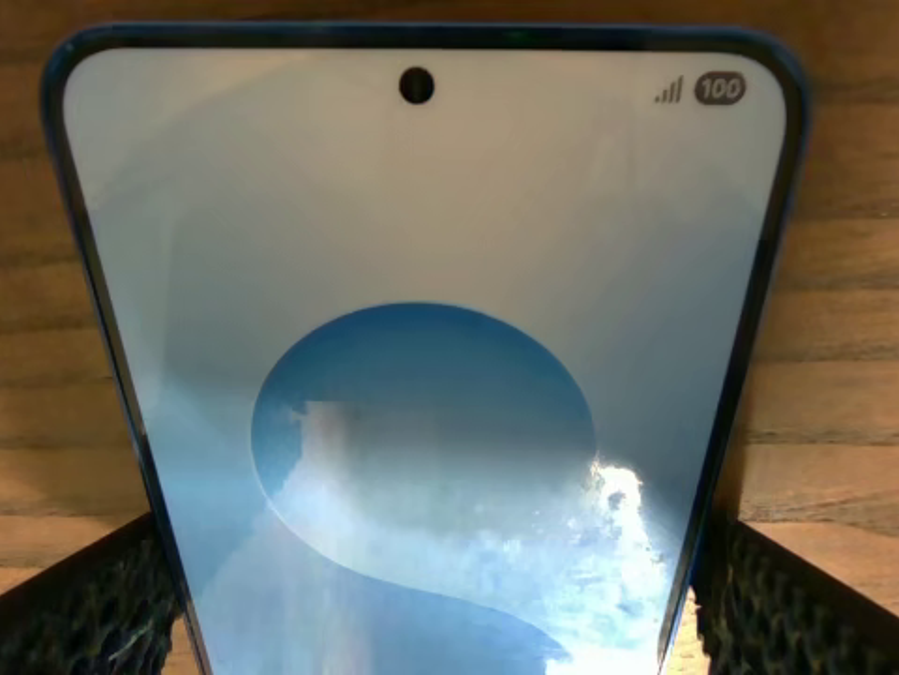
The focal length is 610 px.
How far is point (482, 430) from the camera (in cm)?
8.1
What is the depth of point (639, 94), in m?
0.06
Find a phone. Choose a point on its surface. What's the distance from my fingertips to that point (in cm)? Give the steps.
Where the fingertips would meet: pixel (440, 553), depth ≈ 9.5 cm
Phone: pixel (427, 224), depth ≈ 6.8 cm
Forward = object depth − fingertip depth = 6.8 − 9.5 = -2.7 cm
Right of the fingertips ≈ -0.1 cm
Down from the fingertips ≈ -4.6 cm
Distance = √(forward² + right² + down²) = √((-2.7)² + (-0.1)² + (-4.6)²) = 5.3 cm
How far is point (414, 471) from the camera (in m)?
0.08
